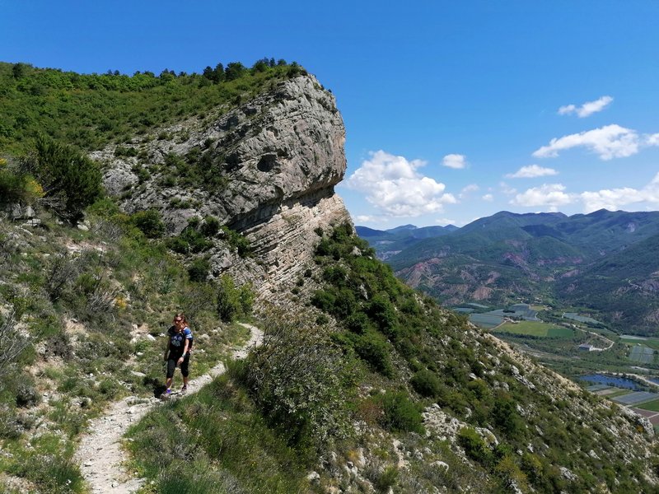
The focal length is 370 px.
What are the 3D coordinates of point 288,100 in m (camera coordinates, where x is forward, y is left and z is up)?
(32.41, 3.61, 13.03)

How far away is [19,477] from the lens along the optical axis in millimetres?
5781

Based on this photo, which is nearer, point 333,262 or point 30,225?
point 30,225

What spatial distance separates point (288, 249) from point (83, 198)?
1433 cm

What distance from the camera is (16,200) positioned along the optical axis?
14820mm

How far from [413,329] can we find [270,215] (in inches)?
591

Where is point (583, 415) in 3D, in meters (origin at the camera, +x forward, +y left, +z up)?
(34.88, -24.23, -16.06)

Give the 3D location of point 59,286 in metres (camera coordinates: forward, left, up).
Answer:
(12.01, 8.86, -1.31)

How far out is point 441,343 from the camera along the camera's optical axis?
102 ft

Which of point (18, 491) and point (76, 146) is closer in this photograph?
point (18, 491)

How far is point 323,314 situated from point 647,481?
31.9 meters

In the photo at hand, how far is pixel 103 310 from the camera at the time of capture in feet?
42.1

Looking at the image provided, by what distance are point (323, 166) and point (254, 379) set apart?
25384 mm

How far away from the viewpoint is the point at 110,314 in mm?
12930

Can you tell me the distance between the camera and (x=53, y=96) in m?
38.8

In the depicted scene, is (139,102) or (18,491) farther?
(139,102)

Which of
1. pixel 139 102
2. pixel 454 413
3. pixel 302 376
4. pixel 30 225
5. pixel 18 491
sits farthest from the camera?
pixel 139 102

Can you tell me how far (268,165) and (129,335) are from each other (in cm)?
1920

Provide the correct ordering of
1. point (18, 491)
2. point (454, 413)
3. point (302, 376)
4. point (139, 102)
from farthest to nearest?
point (139, 102) > point (454, 413) > point (302, 376) > point (18, 491)

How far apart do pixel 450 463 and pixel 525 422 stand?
13.3 m

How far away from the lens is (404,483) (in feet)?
41.6

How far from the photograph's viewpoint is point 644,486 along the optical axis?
98.8 feet

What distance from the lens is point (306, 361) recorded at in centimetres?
1237
